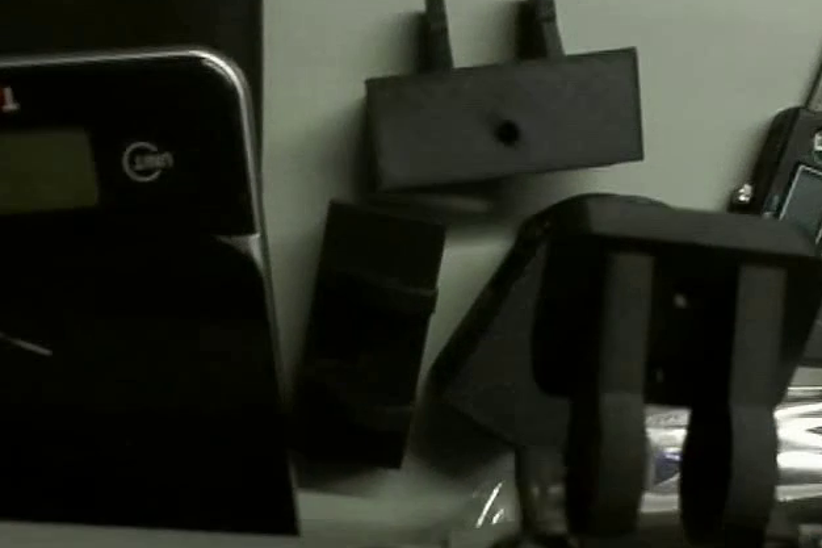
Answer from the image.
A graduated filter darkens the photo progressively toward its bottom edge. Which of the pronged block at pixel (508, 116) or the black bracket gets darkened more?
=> The black bracket.
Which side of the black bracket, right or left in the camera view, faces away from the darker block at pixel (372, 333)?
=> Right.
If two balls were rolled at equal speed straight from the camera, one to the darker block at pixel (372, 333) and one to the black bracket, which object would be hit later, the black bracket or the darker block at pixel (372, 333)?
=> The darker block.
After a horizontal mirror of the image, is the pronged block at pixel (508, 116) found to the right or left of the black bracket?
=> Right.
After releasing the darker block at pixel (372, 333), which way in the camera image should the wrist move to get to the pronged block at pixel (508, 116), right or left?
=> Right.
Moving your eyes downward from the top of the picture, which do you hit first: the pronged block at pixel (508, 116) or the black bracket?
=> The pronged block.
